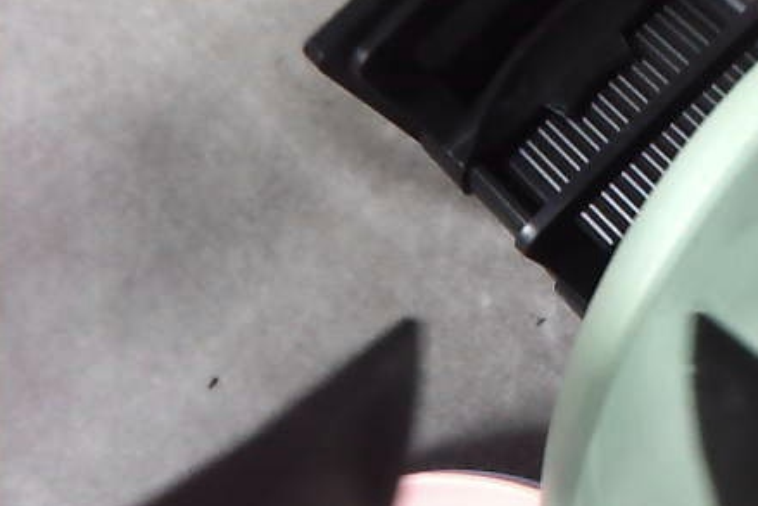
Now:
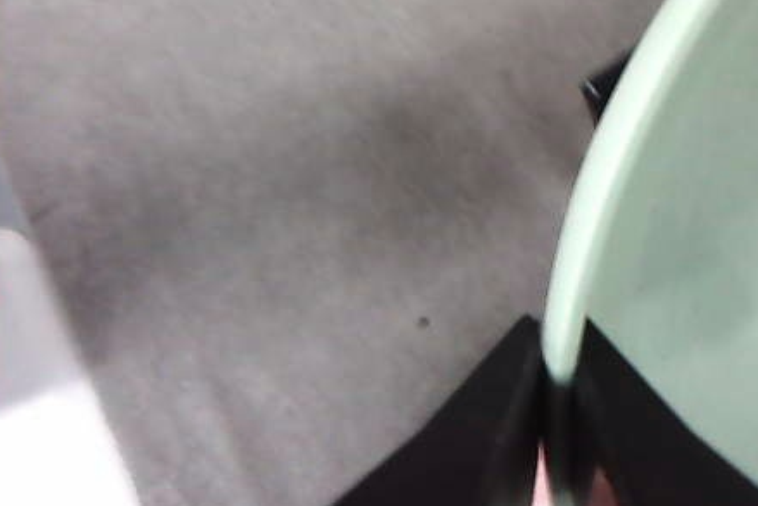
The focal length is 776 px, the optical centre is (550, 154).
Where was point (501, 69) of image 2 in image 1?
[272, 54]
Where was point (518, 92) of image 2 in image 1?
[296, 77]
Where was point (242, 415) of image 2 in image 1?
out of view
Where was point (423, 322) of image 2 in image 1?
[214, 382]
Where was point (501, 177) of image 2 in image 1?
[287, 184]
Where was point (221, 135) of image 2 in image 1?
out of view
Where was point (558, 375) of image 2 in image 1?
moved
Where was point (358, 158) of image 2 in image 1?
[115, 194]
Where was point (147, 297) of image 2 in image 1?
out of view
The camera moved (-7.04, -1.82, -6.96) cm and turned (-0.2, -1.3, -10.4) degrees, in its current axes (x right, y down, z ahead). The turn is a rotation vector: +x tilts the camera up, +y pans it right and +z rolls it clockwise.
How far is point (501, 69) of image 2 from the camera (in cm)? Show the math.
Same point in image 1: (272, 54)
Lens distortion: small
Without the rotation = (272, 54) rotated by (0.2, 1.3, 10.4) degrees = (314, 5)
Disparity in x = 314 - 501 = -187 px
Pixels from centre = 314 - 550 = -236 px
Depth = (focal length · move right - pixels from centre · move ahead) / disparity = (776 · (-7.04) - (-236) · (-6.96)) / (-187) = (-5463.04 - 1642.56) / (-187) = -7105.6 / (-187) = 38.0 cm
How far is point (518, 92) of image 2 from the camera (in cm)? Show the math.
Same point in image 1: (296, 77)
Lens distortion: small
Without the rotation = (296, 77) rotated by (0.2, 1.3, 10.4) degrees = (333, 32)
Disparity in x = 333 - 518 = -185 px
Pixels from centre = 333 - 550 = -217 px
Depth = (focal length · move right - pixels from centre · move ahead) / disparity = (776 · (-7.04) - (-217) · (-6.96)) / (-185) = (-5463.04 - 1510.32) / (-185) = -6973.36 / (-185) = 37.7 cm
